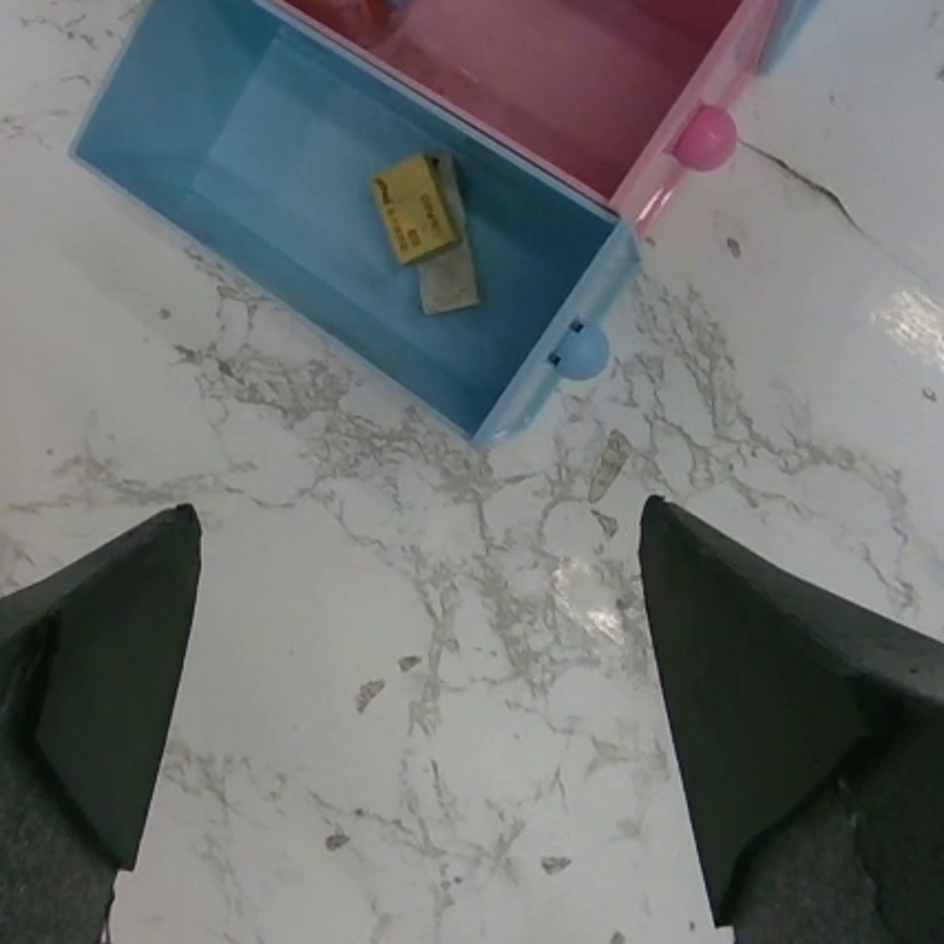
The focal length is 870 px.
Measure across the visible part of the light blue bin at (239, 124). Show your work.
True size ~ 18.3 cm
Edges: (118, 61), (603, 365)
Size in pixels = sqrt((603 - 118)**2 + (365 - 61)**2) = 572 px
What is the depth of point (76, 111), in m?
0.359
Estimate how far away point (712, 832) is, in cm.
11.1
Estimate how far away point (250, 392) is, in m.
0.342
